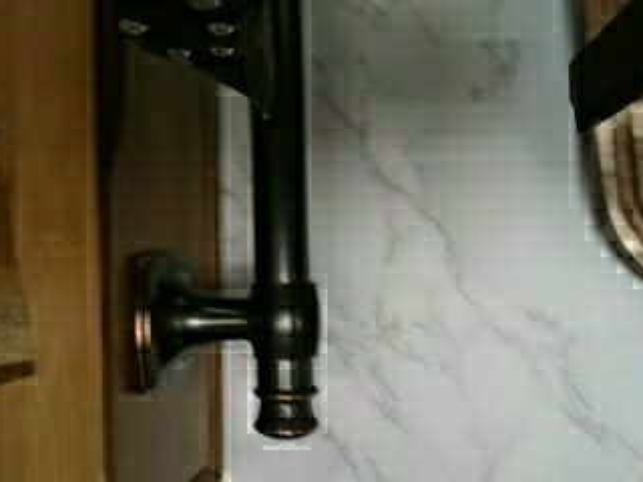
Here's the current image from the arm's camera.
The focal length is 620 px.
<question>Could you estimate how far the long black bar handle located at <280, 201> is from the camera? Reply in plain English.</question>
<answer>From the lens, the long black bar handle located at <280, 201> is about 22.9 cm away.</answer>
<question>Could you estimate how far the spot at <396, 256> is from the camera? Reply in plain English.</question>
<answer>From the lens, the spot at <396, 256> is about 30.6 cm away.</answer>
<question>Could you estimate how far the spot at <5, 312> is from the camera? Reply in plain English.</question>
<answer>From the lens, the spot at <5, 312> is about 18.5 cm away.</answer>
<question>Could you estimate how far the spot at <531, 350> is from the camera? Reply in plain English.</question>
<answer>From the lens, the spot at <531, 350> is about 29.5 cm away.</answer>
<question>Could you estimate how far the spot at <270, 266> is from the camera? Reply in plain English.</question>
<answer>From the lens, the spot at <270, 266> is about 22.9 cm away.</answer>
